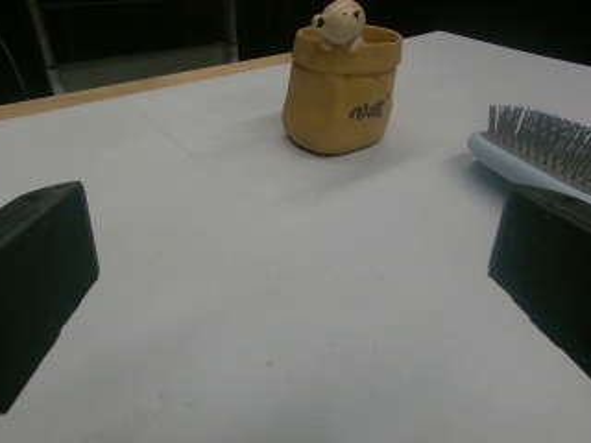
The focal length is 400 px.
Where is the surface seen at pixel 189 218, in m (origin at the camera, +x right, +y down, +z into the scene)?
(-0.062, -0.002, 0.231)

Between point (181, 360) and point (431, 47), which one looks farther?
point (431, 47)

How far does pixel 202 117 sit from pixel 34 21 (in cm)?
136.2

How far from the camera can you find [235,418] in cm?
14.0

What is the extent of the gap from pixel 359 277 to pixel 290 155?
13.2 cm

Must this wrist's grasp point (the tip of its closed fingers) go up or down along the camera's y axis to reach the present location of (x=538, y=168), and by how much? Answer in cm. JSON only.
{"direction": "up", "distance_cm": 2.6}

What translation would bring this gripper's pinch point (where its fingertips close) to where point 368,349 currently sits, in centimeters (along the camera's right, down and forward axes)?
(3.1, 5.7, 5.9)

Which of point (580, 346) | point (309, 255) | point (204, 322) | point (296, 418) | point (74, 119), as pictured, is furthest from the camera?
point (74, 119)

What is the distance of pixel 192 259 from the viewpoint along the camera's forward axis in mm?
203

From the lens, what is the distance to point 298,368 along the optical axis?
157 mm

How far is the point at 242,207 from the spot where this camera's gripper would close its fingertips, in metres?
0.139

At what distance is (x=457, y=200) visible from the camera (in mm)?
262

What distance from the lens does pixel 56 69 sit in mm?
1409

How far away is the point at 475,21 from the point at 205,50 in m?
1.086

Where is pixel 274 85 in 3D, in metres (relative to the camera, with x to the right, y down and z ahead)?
(-0.023, -0.145, 0.429)

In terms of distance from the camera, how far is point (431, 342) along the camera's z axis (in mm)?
172

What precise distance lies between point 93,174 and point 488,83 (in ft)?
1.391

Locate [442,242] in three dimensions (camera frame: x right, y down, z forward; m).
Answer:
(0.081, 0.012, 0.226)

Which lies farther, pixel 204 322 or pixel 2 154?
pixel 2 154

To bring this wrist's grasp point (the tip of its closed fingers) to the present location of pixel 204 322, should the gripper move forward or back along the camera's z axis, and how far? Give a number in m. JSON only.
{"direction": "forward", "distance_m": 0.064}

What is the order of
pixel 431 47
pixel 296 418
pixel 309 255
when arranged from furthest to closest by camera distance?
1. pixel 431 47
2. pixel 309 255
3. pixel 296 418

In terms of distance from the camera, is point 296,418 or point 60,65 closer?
point 296,418

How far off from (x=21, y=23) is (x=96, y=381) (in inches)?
63.15

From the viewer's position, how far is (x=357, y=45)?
0.843 feet

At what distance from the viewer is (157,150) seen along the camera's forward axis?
11.74 inches

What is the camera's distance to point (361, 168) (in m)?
0.288

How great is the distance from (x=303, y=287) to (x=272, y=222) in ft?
0.175
